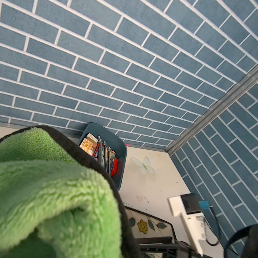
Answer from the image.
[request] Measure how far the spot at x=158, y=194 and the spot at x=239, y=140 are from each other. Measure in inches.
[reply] 14.3 inches.
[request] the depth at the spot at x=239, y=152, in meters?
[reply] 0.775 meters.
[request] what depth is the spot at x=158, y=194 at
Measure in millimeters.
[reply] 705 millimeters.
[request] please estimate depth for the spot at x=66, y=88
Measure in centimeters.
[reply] 48.2 centimeters.
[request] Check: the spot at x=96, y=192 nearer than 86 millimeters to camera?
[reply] Yes.
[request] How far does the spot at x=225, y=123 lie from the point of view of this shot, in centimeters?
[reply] 81.7 centimeters.
